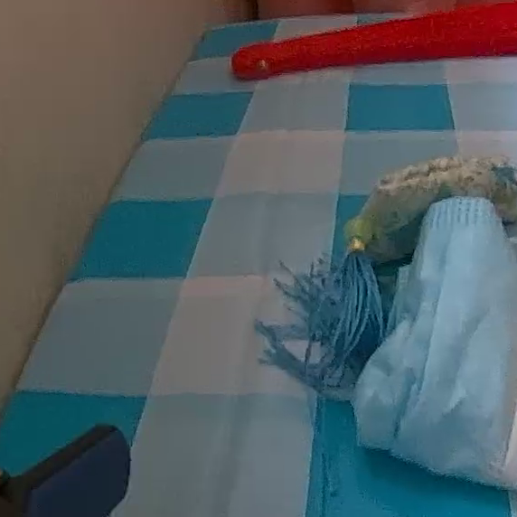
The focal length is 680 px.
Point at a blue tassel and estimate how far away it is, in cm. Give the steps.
Pixel: (337, 307)
Edges: (292, 375), (363, 252)
Size in the image = √((363 - 292)² + (375 - 252)²) = 142 px
Real size ≈ 4.5 cm
Distance from the camera = focal length × real size / size in the image = 680 × 4.5 / 142 = 21.5 cm
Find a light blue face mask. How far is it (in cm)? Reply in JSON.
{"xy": [453, 390], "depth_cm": 17.0}
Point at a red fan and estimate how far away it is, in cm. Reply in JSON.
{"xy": [508, 26], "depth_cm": 40.2}
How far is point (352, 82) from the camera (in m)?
0.380
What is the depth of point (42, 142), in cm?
24.1
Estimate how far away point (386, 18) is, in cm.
45.2
